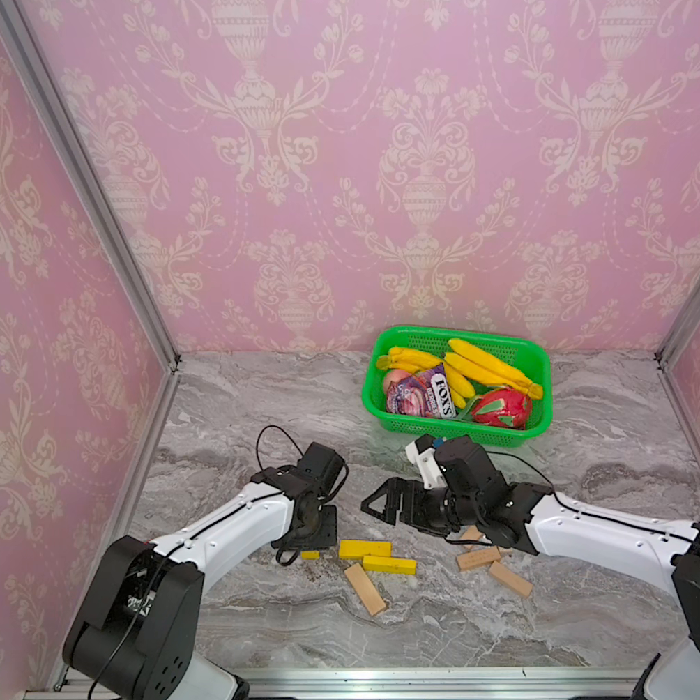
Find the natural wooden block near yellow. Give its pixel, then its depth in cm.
(374, 604), 85.7 cm
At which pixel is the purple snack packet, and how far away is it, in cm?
(428, 393), 106.2 cm
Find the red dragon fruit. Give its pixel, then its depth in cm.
(503, 407), 101.8 cm
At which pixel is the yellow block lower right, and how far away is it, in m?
(383, 565), 0.884 m
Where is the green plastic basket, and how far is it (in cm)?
(467, 385), 109.8 cm
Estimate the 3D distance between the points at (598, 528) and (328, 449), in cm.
37.4
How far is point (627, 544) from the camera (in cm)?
51.9
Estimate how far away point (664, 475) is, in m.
1.025
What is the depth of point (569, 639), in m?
0.834
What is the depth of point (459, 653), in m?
0.821
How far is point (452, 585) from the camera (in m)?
0.890
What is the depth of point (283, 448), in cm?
106.7
